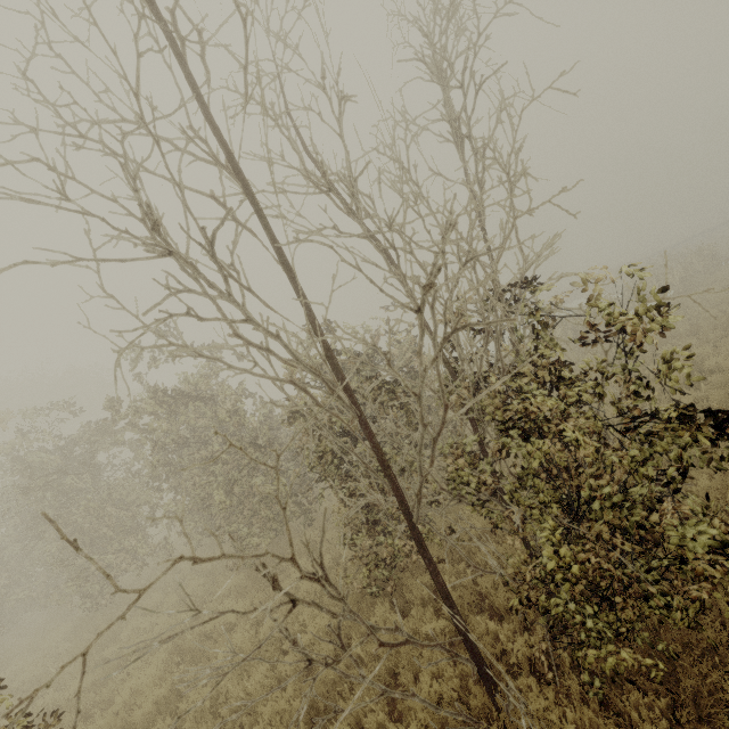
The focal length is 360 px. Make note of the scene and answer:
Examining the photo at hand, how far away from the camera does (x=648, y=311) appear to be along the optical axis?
2480 millimetres

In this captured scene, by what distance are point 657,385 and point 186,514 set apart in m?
13.7

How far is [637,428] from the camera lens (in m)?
2.63

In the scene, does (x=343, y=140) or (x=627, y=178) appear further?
(x=627, y=178)

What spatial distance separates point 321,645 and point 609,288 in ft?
113

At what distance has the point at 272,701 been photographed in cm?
539

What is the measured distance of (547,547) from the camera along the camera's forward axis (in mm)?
2633

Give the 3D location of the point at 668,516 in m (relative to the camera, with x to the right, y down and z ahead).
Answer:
(2.01, 1.01, 2.41)

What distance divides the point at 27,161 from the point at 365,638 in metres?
4.72

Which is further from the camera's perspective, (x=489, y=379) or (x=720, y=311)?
(x=720, y=311)

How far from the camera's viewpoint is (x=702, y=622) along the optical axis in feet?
13.2

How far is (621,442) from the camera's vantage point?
294cm

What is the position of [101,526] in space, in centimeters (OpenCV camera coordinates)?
(-856, 530, 1189)

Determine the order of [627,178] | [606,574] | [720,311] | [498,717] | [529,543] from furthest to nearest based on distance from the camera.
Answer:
[627,178]
[720,311]
[529,543]
[498,717]
[606,574]

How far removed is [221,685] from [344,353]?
5.95 meters

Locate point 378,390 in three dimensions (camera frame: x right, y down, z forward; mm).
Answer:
(244, 439, 6250)

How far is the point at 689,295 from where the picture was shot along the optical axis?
11.3 feet

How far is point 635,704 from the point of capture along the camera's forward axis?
3535 mm

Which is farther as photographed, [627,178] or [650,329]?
[627,178]

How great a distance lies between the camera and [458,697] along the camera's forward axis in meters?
4.43

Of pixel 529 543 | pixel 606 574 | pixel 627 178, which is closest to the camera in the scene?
pixel 606 574
